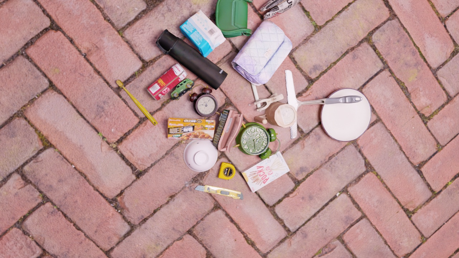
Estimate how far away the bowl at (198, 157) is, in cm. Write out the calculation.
Edge pixels: (183, 156), (217, 156)
Real size parallel to the image plane ≈ 11.5 cm
Size in the image = 217 - 183 = 34 px
Focal length ≈ 330 px
Distance from the camera = focal length * real size / size in the image = 330 * 11.5 / 34 = 111.6 cm
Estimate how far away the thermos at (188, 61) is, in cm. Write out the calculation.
Edge pixels: (159, 36), (222, 82)
Real size parallel to the image plane ≈ 25.2 cm
Size in the image = sqrt((222 - 159)^2 + (82 - 36)^2) = 78 px
Distance from the camera = focal length * real size / size in the image = 330 * 25.2 / 78 = 106.6 cm
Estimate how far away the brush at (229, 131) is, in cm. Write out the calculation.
Edge pixels: (233, 110), (221, 151)
Real size parallel to the image plane ≈ 14.4 cm
Size in the image = sqrt((233 - 221)^2 + (151 - 110)^2) = 43 px
Distance from the camera = focal length * real size / size in the image = 330 * 14.4 / 43 = 110.5 cm
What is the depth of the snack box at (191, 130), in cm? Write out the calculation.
Edge pixels: (167, 128), (214, 130)
Real size parallel to the image plane ≈ 15.6 cm
Size in the image = sqrt((214 - 167)^2 + (130 - 128)^2) = 47 px
Distance from the camera = focal length * real size / size in the image = 330 * 15.6 / 47 = 109.5 cm
